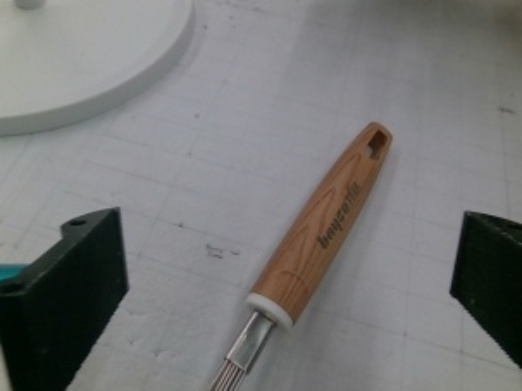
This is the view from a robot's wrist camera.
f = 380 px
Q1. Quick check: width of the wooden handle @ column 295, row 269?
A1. 2.1 centimetres.

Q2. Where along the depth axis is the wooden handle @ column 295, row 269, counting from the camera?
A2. 14.4 centimetres.

